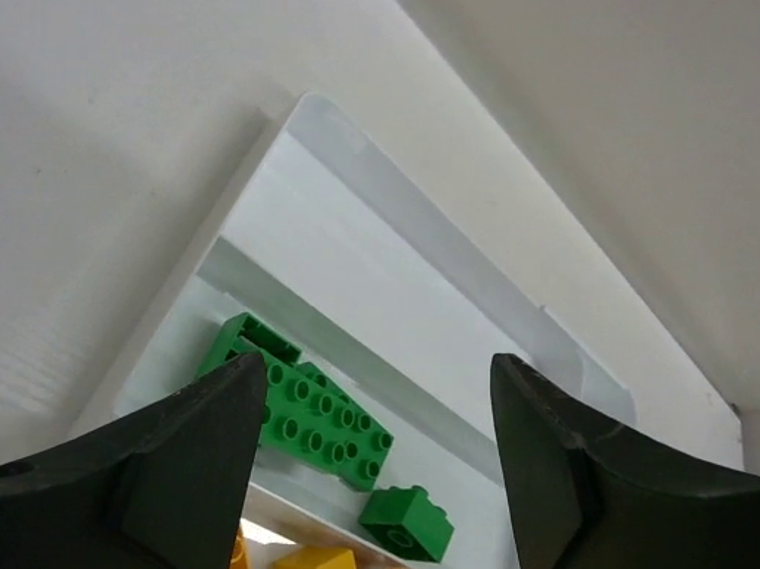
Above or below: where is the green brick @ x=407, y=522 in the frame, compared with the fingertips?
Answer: Below.
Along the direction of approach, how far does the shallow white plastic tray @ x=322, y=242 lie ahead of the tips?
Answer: ~0.137 meters.
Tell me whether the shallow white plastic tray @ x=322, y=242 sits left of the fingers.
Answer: Yes.
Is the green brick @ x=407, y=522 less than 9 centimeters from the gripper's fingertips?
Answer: No.
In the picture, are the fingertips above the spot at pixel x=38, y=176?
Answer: No.
